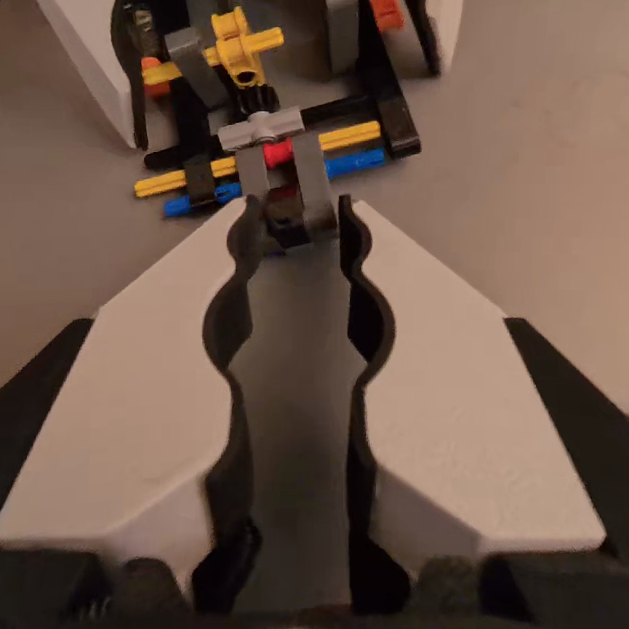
1. i need the depth for the spot at <374, 242>
[inches]
Approx. 4.4 in.
2. Depth reading at the spot at <560, 11>? [inches]
Approx. 6.7 in.
3. How far is the spot at <380, 6> beyond the spot at <571, 537> as seen from the camera? [inches]
Approx. 3.7 in.
